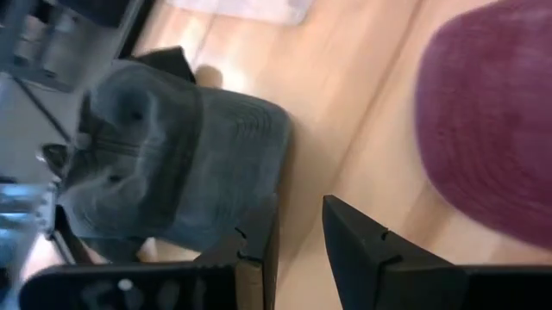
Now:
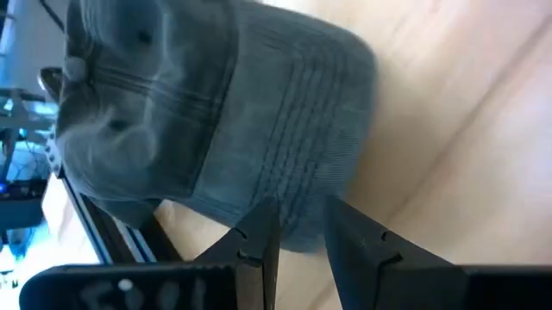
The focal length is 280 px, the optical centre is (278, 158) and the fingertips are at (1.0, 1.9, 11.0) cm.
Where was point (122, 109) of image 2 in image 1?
[116, 168]
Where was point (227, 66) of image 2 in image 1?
[194, 131]
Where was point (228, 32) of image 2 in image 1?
[196, 109]
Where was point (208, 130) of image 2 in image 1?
[182, 174]
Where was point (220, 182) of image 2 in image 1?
[191, 208]
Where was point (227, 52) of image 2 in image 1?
[195, 122]
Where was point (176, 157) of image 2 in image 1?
[160, 194]
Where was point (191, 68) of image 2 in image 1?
[171, 133]
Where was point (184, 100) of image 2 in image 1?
[166, 154]
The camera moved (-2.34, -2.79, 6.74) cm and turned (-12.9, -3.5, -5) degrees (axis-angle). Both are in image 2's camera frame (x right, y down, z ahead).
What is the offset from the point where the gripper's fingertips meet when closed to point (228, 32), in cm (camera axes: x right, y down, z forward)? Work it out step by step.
Match in image 1: (196, 109)
Lens distortion: small, but the shift is too small to rely on once the turn is undone
Estimated depth ≈ 12.8 cm
Right of the camera = (x - centre x) × depth / focal length = (228 - 278) × 12.8 / 280 = -2.3 cm
Down from the camera = (y - centre y) × depth / focal length = (32 - 158) × 12.8 / 280 = -5.8 cm
From the fingertips = (right, down, depth) - fingertips = (-2.3, -5.8, 12.8) - (1.0, 1.9, 11.0) = (-3.3, -7.7, 1.8) cm
Would the fingertips close on that exact spot? no
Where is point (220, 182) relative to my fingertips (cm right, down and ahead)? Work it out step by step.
Match in image 1: (191, 208)
Lens distortion: small
Corrected for the turn = (191, 208) rotated by (12.9, 3.5, 5) degrees = (209, 137)
Parallax in y = 137 - 182 = -45 px
Pixels from centre = 137 - 158 = -21 px
Depth = (focal length × move down - pixels from centre × move ahead) / parallax = (280 × (-2.79) - (-21) × 6.74) / (-45) = (-781.2 - (-141.54)) / (-45) = -639.66 / (-45) = 14.2 cm
Right of the camera = (x - centre x) × depth / focal length = (220 - 278) × 14.2 / 280 = -2.9 cm
Down from the camera = (y - centre y) × depth / focal length = (182 - 158) × 14.2 / 280 = 1.2 cm
From the fingertips = (right, down, depth) - fingertips = (-2.9, 1.2, 14.2) - (1.0, 1.9, 11.0) = (-3.9, -0.7, 3.2) cm
Would the fingertips close on that exact spot? no
